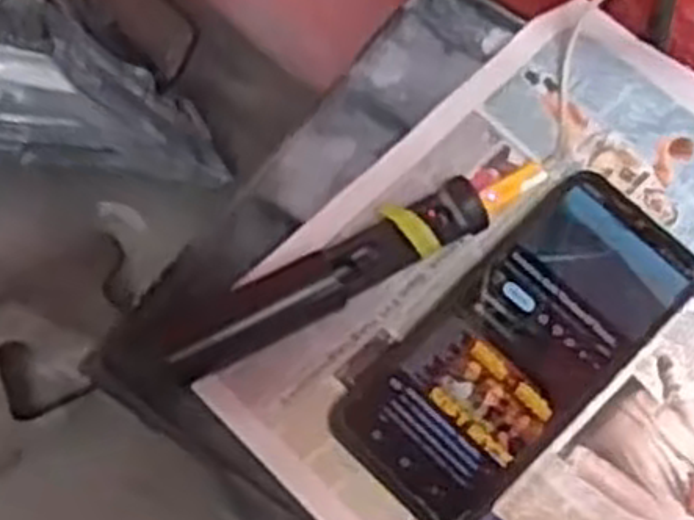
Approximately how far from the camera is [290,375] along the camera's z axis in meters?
0.53

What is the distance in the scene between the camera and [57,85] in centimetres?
154.0

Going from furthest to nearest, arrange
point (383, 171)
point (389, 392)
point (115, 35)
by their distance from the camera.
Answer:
point (115, 35)
point (383, 171)
point (389, 392)

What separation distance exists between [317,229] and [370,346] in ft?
0.21

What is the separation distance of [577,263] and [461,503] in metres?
0.12

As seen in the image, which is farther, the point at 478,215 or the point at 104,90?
the point at 104,90

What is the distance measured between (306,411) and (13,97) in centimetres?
112.5

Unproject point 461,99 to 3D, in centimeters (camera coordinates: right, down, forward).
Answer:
(5.7, -8.0, 57.4)

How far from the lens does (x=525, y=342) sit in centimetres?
51.5

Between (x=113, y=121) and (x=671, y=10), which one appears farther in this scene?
(x=113, y=121)

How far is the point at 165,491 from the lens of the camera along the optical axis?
138.3 cm

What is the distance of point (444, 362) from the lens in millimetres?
514

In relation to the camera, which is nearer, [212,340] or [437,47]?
[212,340]

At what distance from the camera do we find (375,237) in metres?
0.54

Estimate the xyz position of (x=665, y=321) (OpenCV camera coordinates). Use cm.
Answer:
(14.6, 2.8, 51.6)

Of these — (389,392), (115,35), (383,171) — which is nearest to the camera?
(389,392)

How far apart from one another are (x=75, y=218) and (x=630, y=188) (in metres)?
1.04

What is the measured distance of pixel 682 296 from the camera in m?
0.52

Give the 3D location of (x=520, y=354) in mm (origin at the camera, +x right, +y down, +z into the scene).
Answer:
(79, 43, 514)

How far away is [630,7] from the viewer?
61.8 centimetres

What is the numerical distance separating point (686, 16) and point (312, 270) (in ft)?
0.80

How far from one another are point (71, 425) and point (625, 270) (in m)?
1.02

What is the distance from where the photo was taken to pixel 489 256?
541 millimetres
